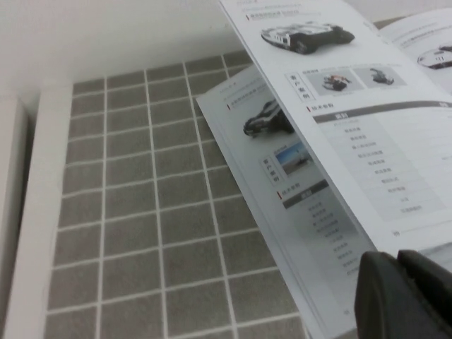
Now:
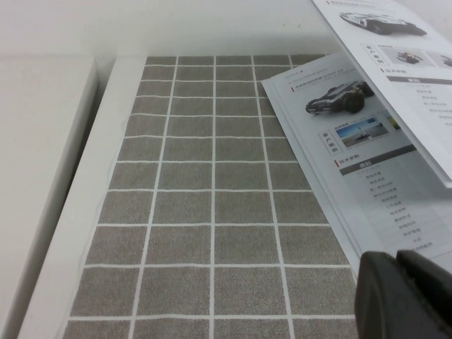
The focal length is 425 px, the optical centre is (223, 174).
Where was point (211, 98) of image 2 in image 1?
[147, 128]
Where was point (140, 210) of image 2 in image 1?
[88, 287]
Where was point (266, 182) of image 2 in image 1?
[213, 226]
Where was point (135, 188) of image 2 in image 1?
[81, 259]
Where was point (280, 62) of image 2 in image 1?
[213, 67]
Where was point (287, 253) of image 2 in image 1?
[239, 310]
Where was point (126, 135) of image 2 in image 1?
[63, 194]
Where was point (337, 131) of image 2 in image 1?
[277, 155]
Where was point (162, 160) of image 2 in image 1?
[105, 219]
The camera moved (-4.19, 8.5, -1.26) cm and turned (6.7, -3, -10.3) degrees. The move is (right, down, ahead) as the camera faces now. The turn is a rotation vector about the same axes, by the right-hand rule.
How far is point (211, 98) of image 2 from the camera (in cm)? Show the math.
Match in image 1: (147, 128)
Lens distortion: small
Corrected for the turn = (147, 128) rotated by (-6.7, 3, 10.3) degrees = (175, 167)
Parallax in y = 167 − 98 = 69 px
Pixels from centre = 167 − 174 = -7 px
Depth = (focal length × move down − pixels from centre × move ahead) ÷ parallax = (425 × 8.5 − (-7) × (-1.26)) ÷ 69 = (3612.5 − 8.82) ÷ 69 = 3603.68 ÷ 69 = 52.2 cm
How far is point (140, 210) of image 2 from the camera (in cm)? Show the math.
Match in image 1: (88, 287)
Lens distortion: small
Corrected for the turn = (88, 287) rotated by (-6.7, 3, 10.3) degrees = (85, 315)
Parallax in y = 315 − 210 = 105 px
Pixels from centre = 315 − 174 = 141 px
Depth = (focal length × move down − pixels from centre × move ahead) ÷ parallax = (425 × 8.5 − 141 × (-1.26)) ÷ 105 = (3612.5 − (-177.66)) ÷ 105 = 3790.16 ÷ 105 = 36.1 cm
